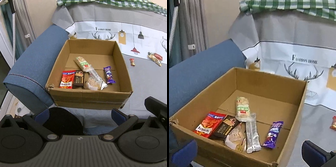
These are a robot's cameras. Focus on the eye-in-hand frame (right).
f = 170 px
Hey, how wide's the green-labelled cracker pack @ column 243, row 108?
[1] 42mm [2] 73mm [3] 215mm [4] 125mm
1
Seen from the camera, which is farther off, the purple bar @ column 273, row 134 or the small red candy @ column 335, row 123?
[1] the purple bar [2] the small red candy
2
